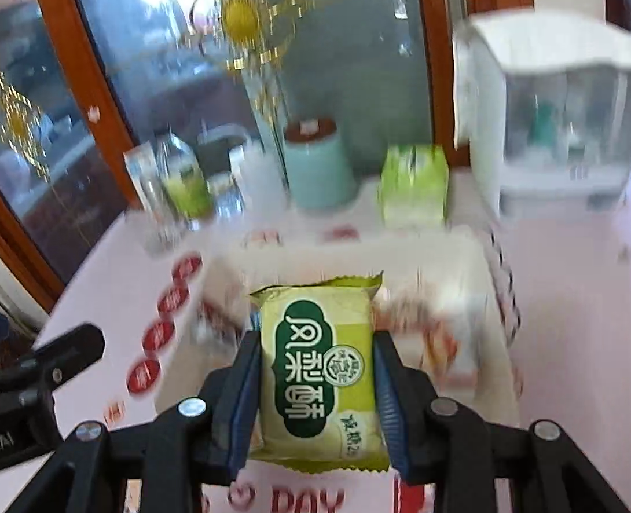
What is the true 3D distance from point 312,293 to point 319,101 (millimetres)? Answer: 555
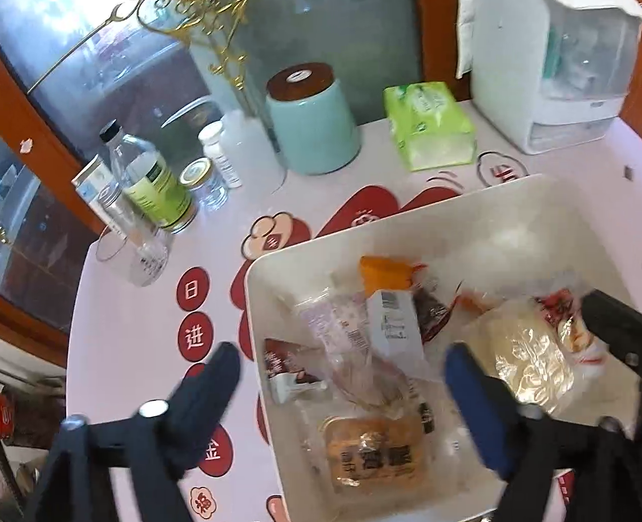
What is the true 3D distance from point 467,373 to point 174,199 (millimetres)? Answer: 431
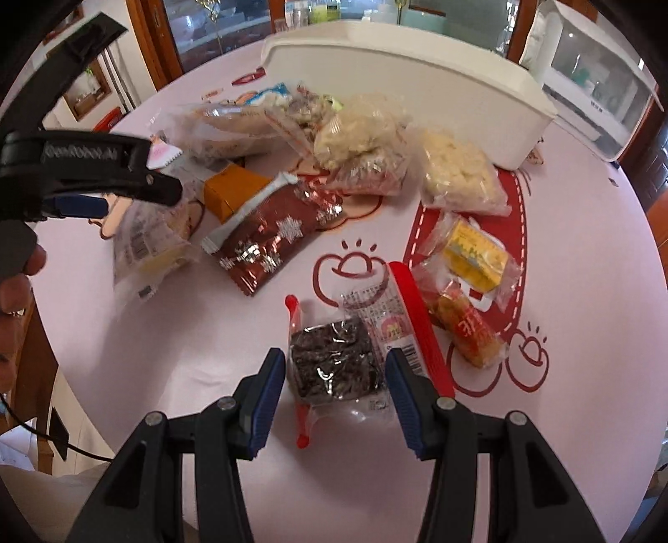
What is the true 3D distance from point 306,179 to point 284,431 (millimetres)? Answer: 175
